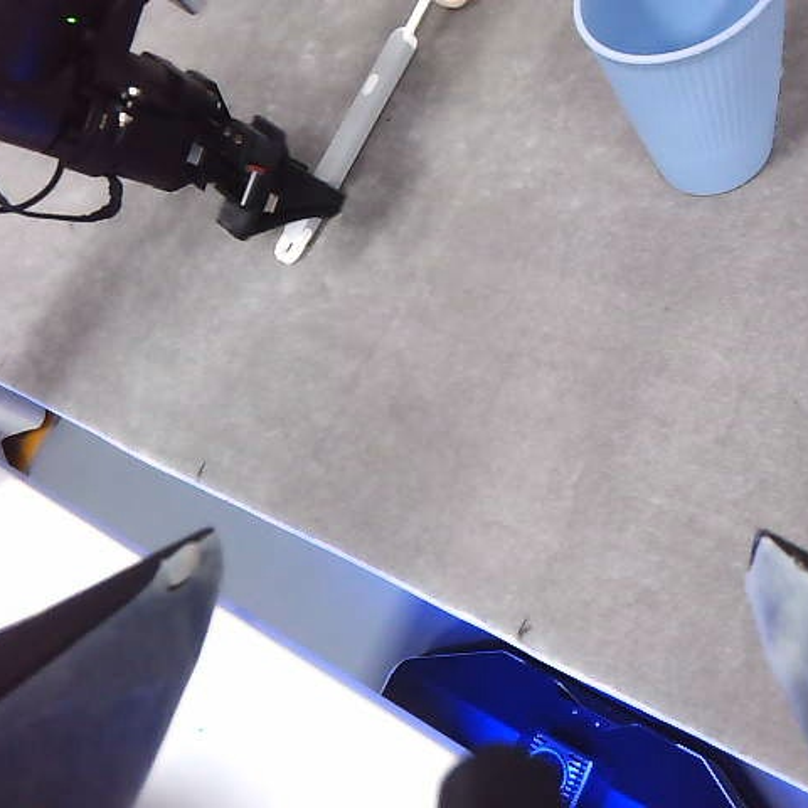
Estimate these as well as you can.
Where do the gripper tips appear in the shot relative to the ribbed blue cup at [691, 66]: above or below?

below

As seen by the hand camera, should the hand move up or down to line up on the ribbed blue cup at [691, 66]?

up

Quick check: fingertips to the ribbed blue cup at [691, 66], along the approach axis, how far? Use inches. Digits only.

7.6

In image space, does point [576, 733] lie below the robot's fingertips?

yes

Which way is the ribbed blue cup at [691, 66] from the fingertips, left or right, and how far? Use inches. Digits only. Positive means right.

3.0

